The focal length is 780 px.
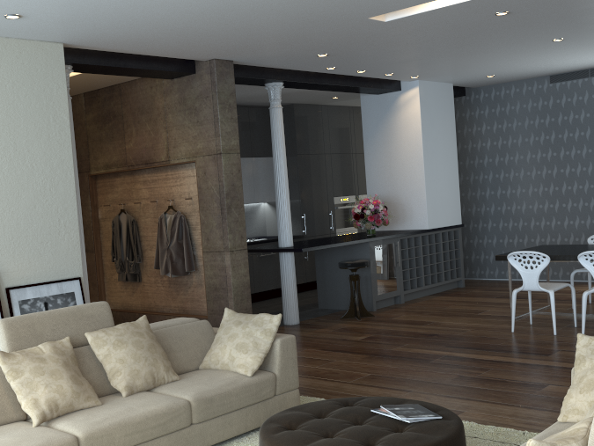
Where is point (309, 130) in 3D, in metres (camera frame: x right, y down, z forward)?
(0.19, -1.48, 12.61)

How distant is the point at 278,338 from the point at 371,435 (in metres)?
1.60

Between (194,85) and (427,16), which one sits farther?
(194,85)

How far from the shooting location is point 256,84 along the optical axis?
9312mm

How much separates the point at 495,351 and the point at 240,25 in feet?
12.1

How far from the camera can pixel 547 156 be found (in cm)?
1167

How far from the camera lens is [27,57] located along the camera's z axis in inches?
249

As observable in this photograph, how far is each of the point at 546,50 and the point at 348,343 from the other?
419cm

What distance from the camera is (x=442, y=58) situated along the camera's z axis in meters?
9.19

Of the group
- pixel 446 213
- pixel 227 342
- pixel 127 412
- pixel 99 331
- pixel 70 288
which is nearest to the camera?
pixel 127 412

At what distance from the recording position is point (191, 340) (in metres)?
5.44

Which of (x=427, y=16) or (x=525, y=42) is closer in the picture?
(x=427, y=16)

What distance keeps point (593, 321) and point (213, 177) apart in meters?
4.24

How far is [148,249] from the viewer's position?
903 centimetres

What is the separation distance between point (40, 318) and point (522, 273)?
499 cm

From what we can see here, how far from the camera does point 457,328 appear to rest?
27.7ft

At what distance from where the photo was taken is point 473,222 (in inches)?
493

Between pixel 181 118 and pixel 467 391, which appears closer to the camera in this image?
pixel 467 391

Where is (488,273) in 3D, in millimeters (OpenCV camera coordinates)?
(2988, 786, 12402)

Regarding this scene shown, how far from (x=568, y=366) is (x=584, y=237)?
5.39 meters

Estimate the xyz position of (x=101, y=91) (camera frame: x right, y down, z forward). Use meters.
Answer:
(-2.33, -1.57, 9.21)

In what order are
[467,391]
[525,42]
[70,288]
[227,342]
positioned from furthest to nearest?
[525,42]
[70,288]
[467,391]
[227,342]

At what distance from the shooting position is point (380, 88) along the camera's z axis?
10.7 m
